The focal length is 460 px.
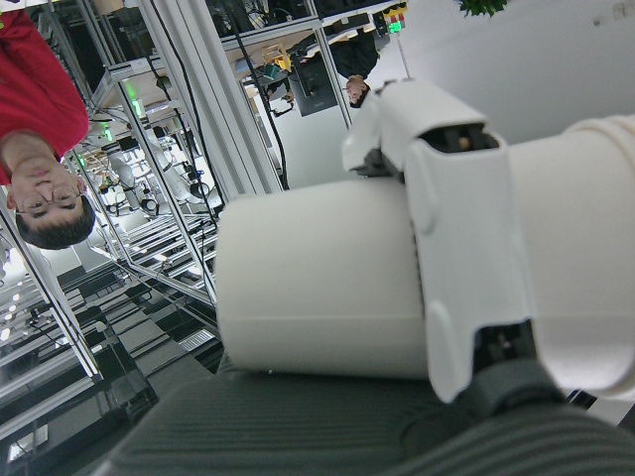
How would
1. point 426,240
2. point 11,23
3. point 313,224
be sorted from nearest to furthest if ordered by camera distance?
point 426,240 < point 313,224 < point 11,23

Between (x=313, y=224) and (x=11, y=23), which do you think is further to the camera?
(x=11, y=23)

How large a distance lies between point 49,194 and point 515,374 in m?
1.343

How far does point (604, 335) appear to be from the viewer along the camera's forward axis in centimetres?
9.0

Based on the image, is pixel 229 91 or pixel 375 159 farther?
pixel 229 91

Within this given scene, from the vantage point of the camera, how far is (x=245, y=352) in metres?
0.111

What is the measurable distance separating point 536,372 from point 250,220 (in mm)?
71

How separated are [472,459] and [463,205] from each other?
0.041 meters

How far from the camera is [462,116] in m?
0.087

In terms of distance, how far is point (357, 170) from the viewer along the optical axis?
0.119 meters

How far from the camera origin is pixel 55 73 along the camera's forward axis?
4.150ft

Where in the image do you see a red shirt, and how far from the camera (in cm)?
[39, 89], 124.5 cm

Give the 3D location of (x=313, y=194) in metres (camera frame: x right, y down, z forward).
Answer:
(-0.001, -0.011, 0.112)

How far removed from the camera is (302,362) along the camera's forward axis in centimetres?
10.8

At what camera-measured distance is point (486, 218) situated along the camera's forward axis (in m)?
0.079

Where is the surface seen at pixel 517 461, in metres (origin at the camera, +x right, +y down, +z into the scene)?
(0.030, 0.034, 0.070)

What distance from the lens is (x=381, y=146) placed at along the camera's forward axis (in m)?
0.103
